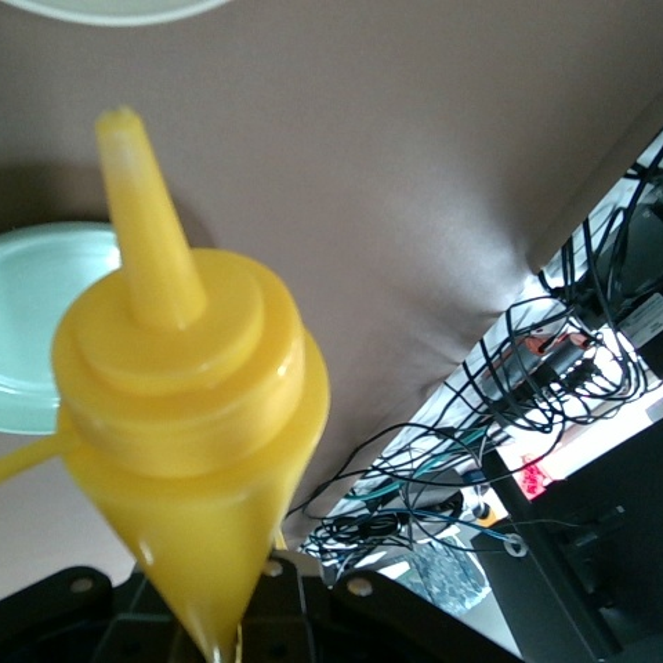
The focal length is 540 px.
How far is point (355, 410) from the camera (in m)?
0.627
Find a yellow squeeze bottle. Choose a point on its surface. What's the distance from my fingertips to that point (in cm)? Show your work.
Where the fingertips would meet: pixel (240, 528), depth ~ 16.4 cm
Yellow squeeze bottle: pixel (191, 373), depth ~ 8.6 cm
Forward = object depth - fingertip depth = 8.6 - 16.4 = -7.8 cm
Right of the fingertips ~ -0.3 cm
Down from the fingertips ~ -5.3 cm
Total distance = sqrt(forward**2 + right**2 + down**2) = sqrt((-7.8)**2 + (-0.3)**2 + (-5.3)**2) = 9.4 cm
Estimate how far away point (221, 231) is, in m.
0.337
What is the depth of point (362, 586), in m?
0.108
